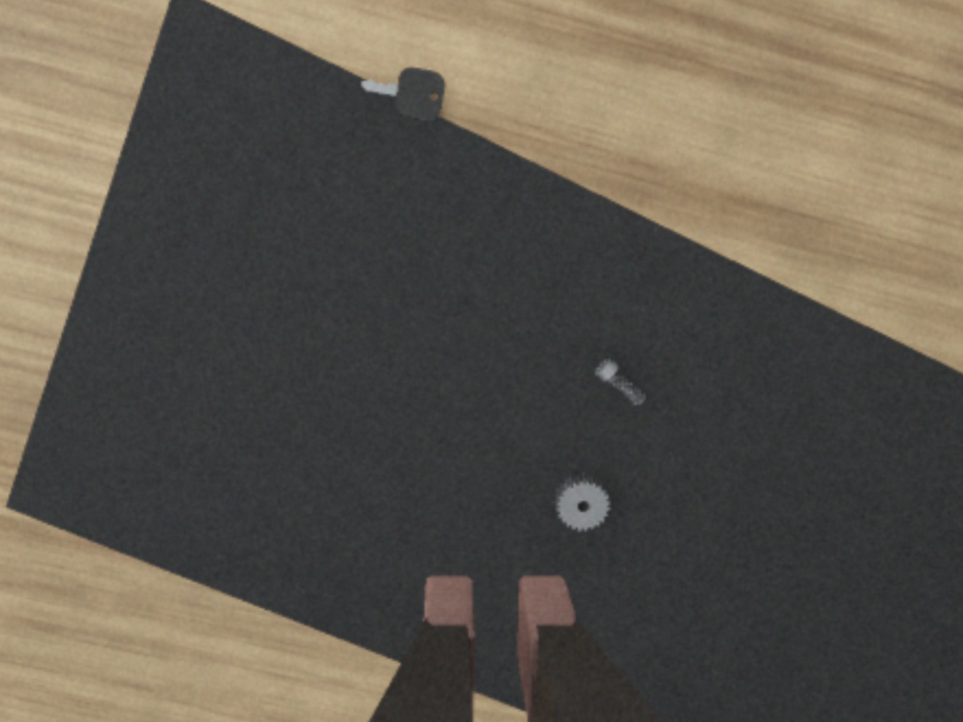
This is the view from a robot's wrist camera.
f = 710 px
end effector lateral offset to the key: left: 1.1 inches
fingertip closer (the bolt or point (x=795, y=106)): the bolt
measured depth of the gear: 16.9 inches
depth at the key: 14.9 inches
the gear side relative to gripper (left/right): right
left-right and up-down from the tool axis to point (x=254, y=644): left: 5.4 inches, down: 7.4 inches
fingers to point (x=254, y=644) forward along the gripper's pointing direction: 10.8 inches
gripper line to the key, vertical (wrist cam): up: 5.9 inches
